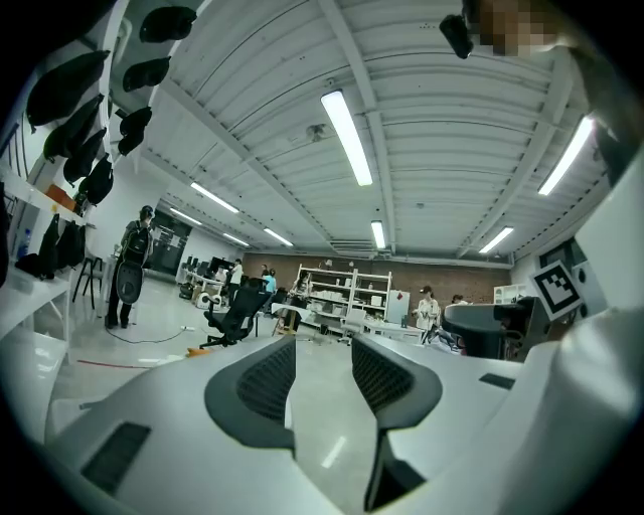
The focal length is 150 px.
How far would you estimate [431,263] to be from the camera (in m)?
3.880

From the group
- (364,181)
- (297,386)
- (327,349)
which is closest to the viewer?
(297,386)

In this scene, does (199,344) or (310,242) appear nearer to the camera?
(199,344)

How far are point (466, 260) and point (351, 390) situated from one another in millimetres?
4575

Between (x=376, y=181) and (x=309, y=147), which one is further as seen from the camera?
(x=376, y=181)

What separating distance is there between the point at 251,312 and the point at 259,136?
239.7 cm

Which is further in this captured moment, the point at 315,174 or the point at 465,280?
the point at 465,280

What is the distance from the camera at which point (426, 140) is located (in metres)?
1.315

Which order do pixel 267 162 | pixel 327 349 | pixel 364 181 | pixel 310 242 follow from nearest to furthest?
pixel 364 181 → pixel 267 162 → pixel 327 349 → pixel 310 242

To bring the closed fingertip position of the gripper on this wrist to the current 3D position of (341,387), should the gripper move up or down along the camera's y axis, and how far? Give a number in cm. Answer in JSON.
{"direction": "down", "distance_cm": 146.3}

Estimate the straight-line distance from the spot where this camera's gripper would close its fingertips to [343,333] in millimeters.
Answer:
4260

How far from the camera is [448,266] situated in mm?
3776

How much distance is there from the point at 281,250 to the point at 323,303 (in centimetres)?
255.9

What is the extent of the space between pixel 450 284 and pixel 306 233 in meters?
4.648

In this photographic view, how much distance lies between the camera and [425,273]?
13.066ft

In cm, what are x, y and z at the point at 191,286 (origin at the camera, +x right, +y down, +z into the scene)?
(-395.0, 79.8, 362.1)

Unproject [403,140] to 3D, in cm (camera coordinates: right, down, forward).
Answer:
(93.6, -143.4, 142.9)

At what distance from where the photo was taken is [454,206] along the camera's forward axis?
2165mm

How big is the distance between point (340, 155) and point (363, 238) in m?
2.819

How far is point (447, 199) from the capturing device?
2.082 m

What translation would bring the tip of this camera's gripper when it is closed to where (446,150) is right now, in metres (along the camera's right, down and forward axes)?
(1.479, -1.394, 1.213)

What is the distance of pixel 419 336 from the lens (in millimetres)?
1884

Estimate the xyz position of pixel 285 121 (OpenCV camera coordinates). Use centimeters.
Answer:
(-49.4, -172.3, 147.0)

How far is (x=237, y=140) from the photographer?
5.798ft

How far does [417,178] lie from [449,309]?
248.7 centimetres

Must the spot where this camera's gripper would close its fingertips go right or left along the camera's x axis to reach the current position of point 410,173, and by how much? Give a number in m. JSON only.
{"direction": "right", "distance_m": 1.227}

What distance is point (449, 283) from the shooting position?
362.1 centimetres
